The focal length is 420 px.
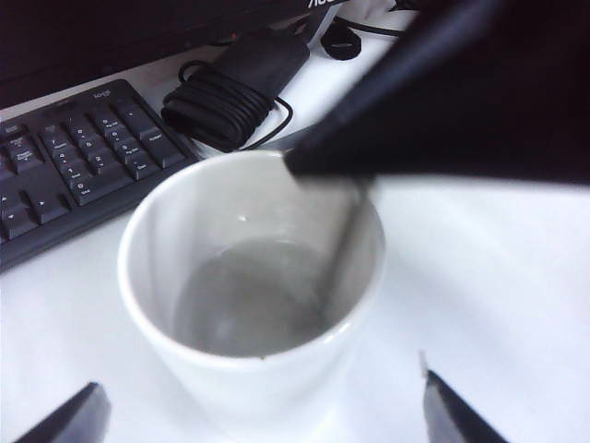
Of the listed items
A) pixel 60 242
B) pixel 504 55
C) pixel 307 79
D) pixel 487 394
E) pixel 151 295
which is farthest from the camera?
pixel 307 79

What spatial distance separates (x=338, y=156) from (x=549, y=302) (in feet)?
0.711

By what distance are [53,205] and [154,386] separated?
5.31 inches

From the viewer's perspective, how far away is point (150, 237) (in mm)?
140

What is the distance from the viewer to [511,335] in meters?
0.243

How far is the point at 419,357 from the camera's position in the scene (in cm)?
23.5

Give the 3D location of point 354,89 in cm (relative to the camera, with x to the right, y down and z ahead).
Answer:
(1.3, -3.3, 10.3)

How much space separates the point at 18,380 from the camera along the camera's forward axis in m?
0.224

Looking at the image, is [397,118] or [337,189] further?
[337,189]

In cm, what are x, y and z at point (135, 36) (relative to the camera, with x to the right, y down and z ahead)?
(-10.3, -11.5, 26.0)

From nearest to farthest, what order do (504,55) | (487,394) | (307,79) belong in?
(504,55) → (487,394) → (307,79)

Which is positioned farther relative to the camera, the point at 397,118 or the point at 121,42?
the point at 121,42

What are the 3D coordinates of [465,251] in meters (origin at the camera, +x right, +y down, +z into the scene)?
(0.109, 0.019, 0.282)

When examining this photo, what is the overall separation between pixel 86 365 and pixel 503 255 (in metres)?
0.263

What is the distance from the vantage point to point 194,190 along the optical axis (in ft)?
0.500

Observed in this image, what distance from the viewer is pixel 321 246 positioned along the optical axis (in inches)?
6.96

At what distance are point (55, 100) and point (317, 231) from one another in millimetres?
307

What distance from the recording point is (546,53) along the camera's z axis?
81mm

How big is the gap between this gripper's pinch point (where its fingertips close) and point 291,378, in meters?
0.027

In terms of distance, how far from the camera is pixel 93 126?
0.321 meters

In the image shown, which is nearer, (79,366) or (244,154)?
(244,154)

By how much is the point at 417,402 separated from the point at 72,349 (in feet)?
0.626

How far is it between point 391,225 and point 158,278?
18.8 centimetres

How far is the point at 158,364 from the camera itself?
231 millimetres

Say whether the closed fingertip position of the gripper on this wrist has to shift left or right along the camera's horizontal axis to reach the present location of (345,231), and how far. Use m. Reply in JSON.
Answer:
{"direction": "right", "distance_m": 0.025}

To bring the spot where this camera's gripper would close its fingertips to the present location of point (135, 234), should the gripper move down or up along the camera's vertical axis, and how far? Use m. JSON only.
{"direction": "up", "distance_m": 0.034}

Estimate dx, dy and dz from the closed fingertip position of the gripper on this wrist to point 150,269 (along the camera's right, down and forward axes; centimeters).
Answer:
(-4.2, -2.2, 4.6)
